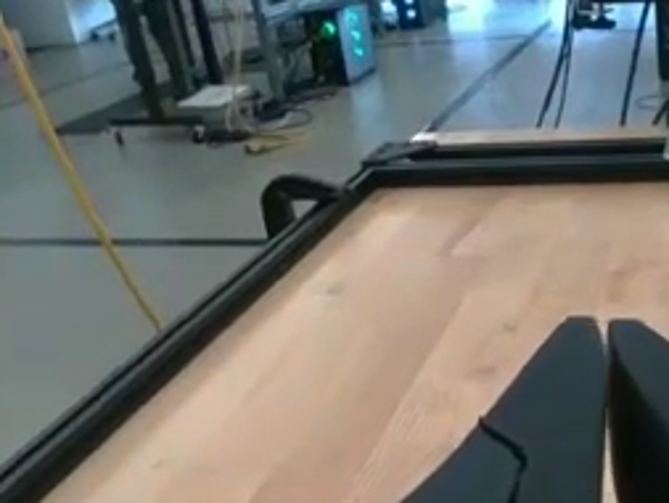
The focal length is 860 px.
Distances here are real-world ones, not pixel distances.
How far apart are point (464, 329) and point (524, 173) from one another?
0.279 metres

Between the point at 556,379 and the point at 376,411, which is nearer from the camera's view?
the point at 556,379

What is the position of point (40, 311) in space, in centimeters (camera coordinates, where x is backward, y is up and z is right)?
(-295.5, -18.1, -88.7)

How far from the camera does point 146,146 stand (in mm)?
4718

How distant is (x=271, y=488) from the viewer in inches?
17.57

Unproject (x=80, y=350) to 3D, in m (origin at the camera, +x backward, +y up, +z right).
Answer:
(-2.629, -0.274, -0.685)

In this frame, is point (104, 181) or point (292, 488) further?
point (104, 181)

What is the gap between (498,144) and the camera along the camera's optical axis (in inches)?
33.86

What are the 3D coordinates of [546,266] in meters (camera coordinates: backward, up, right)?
(-0.615, -0.011, 0.155)

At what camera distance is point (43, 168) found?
4.646 metres

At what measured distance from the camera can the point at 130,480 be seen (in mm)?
480

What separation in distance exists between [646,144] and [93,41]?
19.662 ft

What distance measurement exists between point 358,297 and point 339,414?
146 mm

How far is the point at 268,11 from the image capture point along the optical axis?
4.606 metres

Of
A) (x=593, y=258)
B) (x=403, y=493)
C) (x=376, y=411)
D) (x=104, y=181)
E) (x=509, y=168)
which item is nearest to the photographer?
(x=403, y=493)

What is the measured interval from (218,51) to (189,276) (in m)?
2.408

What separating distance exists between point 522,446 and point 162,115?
484.7 centimetres

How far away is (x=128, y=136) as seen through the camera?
195.53 inches

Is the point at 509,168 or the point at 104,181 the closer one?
the point at 509,168

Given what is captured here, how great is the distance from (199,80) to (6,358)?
2.685 metres

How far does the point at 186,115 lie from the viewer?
4688 mm

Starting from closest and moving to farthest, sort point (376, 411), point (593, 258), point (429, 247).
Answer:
point (376, 411), point (593, 258), point (429, 247)

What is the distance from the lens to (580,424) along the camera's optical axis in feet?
0.241
